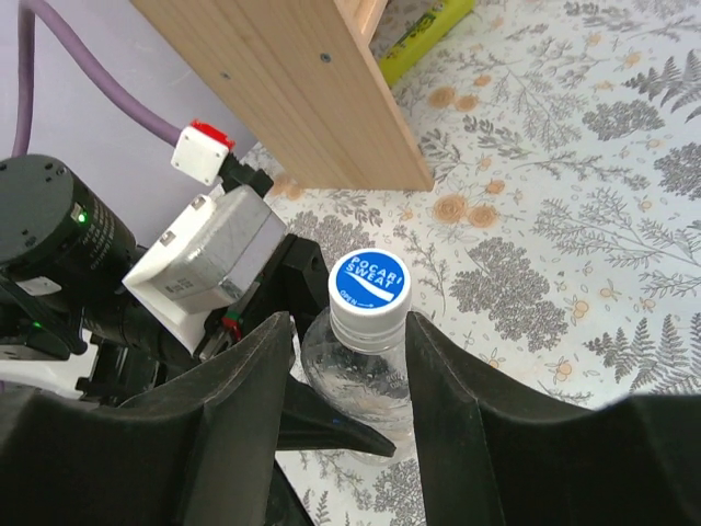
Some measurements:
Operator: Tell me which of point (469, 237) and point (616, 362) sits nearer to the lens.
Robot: point (616, 362)
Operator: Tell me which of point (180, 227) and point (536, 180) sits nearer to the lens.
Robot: point (180, 227)
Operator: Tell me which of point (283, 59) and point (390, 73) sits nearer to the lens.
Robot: point (283, 59)
